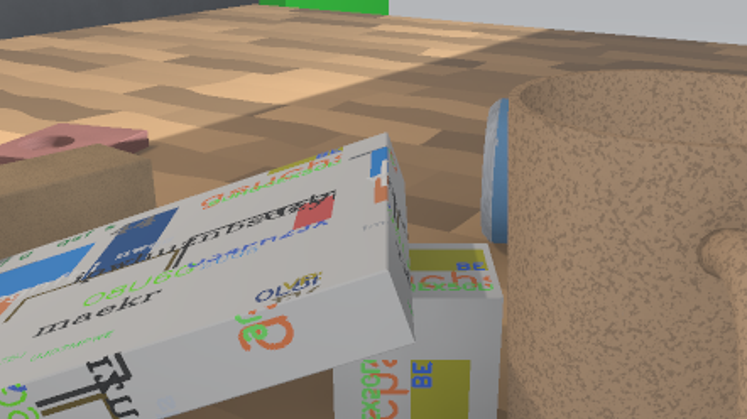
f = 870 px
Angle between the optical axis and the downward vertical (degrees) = 71°
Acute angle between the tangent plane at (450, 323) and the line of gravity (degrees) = 0°
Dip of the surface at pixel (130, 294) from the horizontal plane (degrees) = 19°
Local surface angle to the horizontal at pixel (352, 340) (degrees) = 90°
